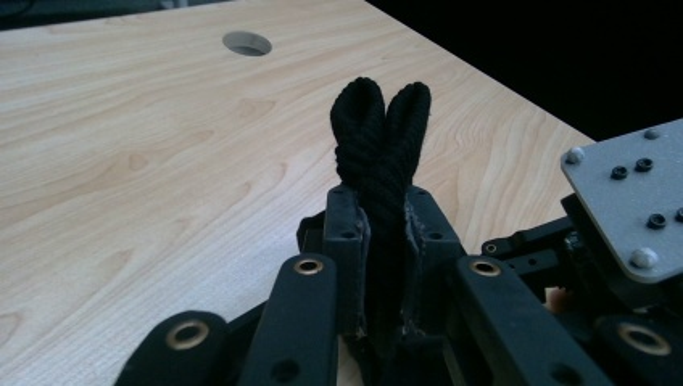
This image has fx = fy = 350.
Prompt: Which is nearer to the camera, would you say: the spot at 184,74 or the spot at 15,254? Tell me briefly.
Response: The spot at 15,254, it seems.

Prompt: Which is nearer to the camera, would you say: the spot at 150,15 or the spot at 52,158? Tell me briefly.
Response: The spot at 52,158, it seems.

Prompt: Which is nearer to the camera, would you say: the spot at 448,301 or the spot at 653,213? Tell me briefly.
Response: The spot at 448,301, it seems.

Prompt: If I'm looking through this camera, how far away is the spot at 218,161? Tell me briefly.
Response: Estimated at 25.0 centimeters.

Prompt: Work out how far the spot at 218,161 is from the spot at 653,213. Tell me briefly.
Response: ~23.7 centimeters

